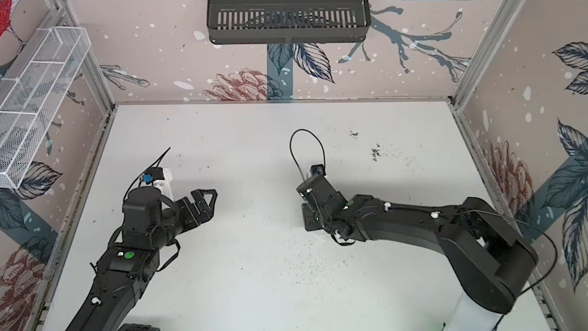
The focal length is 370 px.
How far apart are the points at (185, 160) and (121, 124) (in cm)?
28.8
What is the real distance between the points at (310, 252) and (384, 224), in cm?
34.1
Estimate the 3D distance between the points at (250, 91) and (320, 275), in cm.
65.5
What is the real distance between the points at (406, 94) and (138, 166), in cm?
92.3
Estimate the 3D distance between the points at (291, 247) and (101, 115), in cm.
82.1
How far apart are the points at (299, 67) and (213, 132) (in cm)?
35.1
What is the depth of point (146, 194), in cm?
65.2
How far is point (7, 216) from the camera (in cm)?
82.0
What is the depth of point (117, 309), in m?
0.621
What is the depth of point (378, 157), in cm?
110.0
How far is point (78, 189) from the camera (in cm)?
110.4
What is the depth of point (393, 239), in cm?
61.3
